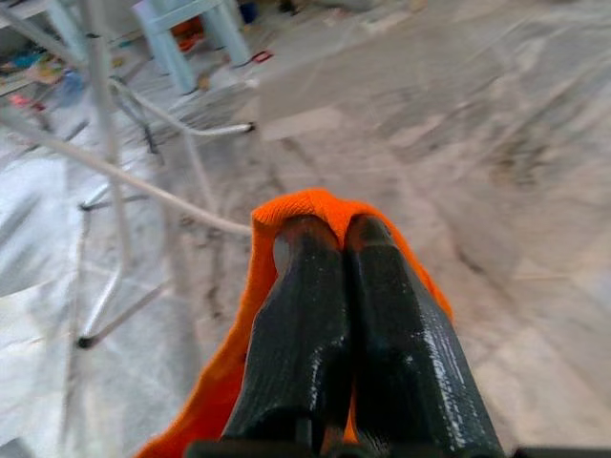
The depth at pixel (31, 255) is 1.139 m.
The depth at pixel (515, 85) is 1.125 m.
The camera's distance to pixel (312, 211) comes out to 0.087 m.
A straight line from pixel (515, 85) to pixel (485, 427) would be 1.293 m long.
The actual distance between pixel (507, 217) and pixel (436, 258) is close to 0.191 m.
Ranking pixel (562, 376) and pixel (436, 258) by depth, the farther comes out as pixel (436, 258).
